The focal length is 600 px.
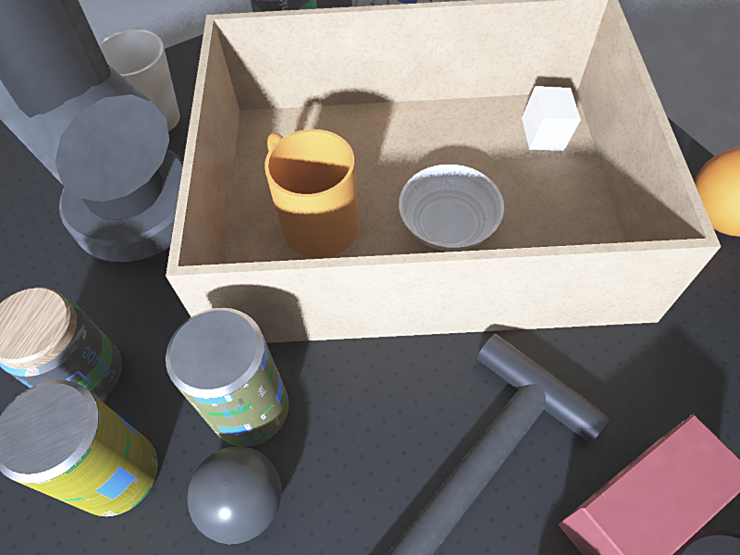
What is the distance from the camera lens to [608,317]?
1.714 feet

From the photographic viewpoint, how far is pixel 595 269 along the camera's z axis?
1.482ft

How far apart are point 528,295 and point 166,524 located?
33.3cm

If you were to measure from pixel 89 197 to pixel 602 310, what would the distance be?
440 mm

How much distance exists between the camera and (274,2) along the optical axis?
2.188ft

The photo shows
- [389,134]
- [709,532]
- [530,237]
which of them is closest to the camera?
[709,532]

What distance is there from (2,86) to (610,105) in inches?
21.39

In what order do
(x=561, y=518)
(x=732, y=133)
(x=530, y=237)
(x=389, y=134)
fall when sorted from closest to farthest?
(x=561, y=518), (x=530, y=237), (x=389, y=134), (x=732, y=133)

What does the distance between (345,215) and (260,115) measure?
21.5 cm

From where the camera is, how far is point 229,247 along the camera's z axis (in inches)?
23.11

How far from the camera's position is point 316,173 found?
58.4cm

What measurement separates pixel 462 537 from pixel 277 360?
0.209m

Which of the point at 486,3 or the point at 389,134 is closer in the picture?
the point at 486,3

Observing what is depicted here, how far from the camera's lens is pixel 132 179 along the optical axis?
1.700 ft

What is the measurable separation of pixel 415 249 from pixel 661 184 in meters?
0.220

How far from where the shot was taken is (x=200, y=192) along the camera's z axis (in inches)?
19.92

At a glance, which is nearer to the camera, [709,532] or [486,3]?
[709,532]

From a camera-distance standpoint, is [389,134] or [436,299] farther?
[389,134]

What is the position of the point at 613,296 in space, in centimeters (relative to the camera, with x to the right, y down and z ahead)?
(19.9, 1.5, 48.9)

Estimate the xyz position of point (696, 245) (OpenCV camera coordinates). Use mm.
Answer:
(236, -23, 433)

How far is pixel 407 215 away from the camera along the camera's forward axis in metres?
0.577

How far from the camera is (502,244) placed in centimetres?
57.9

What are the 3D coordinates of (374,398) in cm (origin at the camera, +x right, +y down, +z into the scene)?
(0.4, 10.2, 50.6)
